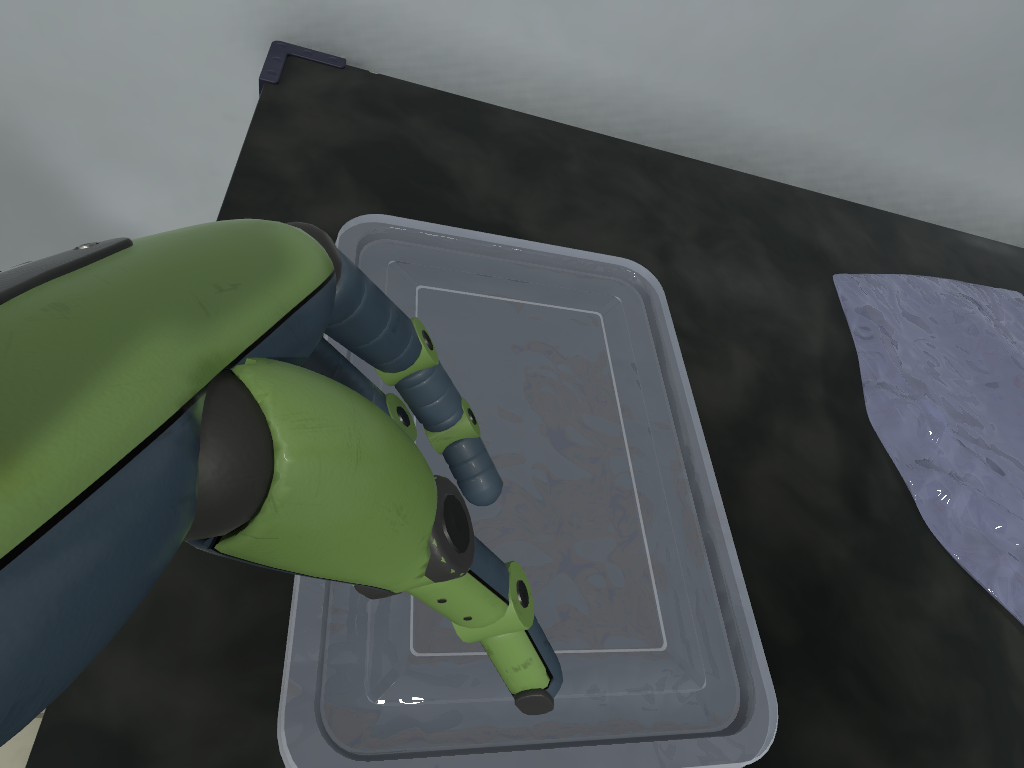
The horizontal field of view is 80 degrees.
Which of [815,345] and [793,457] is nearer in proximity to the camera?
[793,457]

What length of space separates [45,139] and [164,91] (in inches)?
4.33

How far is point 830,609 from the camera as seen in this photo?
27.7cm

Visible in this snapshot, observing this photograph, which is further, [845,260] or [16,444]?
[845,260]

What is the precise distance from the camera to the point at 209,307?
0.080m

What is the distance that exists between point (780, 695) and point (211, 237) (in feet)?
0.863

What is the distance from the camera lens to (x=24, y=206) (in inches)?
19.91

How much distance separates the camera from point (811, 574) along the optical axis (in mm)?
285

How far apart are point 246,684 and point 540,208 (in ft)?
0.943

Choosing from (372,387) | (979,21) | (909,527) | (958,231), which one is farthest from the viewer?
(958,231)

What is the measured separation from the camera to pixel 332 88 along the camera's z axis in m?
0.376

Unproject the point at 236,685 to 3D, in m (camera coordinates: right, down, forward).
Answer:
(-0.087, 0.095, 0.194)

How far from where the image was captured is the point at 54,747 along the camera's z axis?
0.569 feet

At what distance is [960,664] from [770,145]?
0.372m

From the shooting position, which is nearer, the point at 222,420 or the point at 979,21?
the point at 222,420

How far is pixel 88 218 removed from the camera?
0.518m

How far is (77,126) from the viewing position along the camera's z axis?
0.448 meters

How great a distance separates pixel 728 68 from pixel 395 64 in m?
0.230

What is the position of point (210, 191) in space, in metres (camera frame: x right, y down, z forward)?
(-0.245, -0.157, 0.499)

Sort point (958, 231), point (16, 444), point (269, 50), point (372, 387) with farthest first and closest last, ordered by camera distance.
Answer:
point (958, 231), point (269, 50), point (372, 387), point (16, 444)

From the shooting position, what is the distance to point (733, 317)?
371mm

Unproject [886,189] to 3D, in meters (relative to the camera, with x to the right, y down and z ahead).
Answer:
(0.317, -0.164, 0.519)

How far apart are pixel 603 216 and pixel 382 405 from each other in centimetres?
26.2
